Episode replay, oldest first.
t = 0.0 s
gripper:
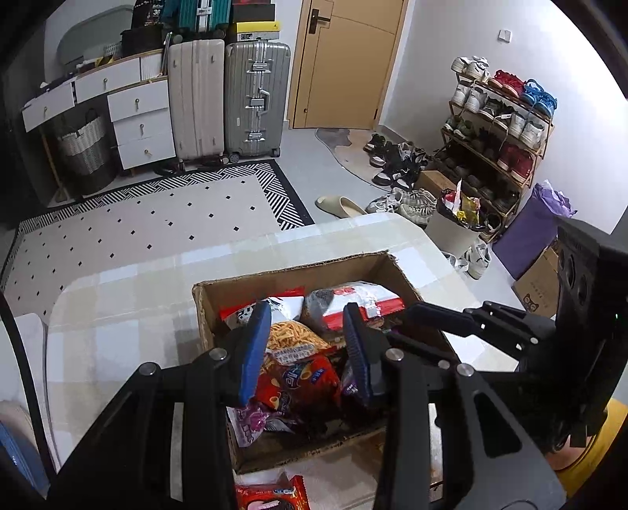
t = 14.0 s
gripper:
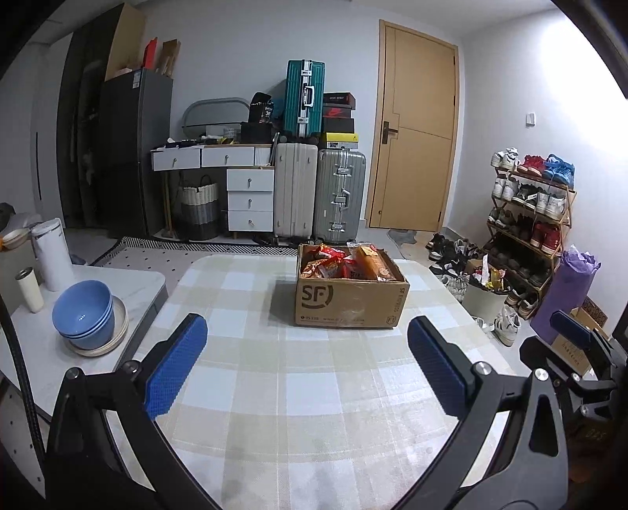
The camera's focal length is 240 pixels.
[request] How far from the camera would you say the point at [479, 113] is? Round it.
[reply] 7 ft.
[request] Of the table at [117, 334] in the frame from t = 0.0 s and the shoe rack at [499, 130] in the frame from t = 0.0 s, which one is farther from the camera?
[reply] The shoe rack.
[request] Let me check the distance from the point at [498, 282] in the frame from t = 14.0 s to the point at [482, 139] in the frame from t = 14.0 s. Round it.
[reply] 7 ft.
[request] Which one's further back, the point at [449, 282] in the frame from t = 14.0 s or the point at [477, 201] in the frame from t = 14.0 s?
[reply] The point at [477, 201] in the frame from t = 14.0 s.
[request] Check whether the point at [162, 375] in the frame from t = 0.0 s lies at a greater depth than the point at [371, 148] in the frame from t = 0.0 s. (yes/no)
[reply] No.
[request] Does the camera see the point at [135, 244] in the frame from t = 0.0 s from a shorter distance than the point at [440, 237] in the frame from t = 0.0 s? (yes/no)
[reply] Yes.
